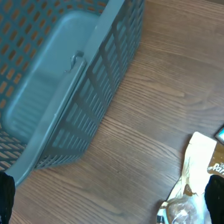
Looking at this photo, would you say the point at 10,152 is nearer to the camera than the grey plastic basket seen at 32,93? yes
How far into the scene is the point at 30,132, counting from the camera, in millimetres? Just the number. 465
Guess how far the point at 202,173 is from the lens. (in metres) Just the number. 0.362
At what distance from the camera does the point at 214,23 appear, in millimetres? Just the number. 487
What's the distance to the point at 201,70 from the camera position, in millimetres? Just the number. 460
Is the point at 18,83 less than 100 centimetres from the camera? yes
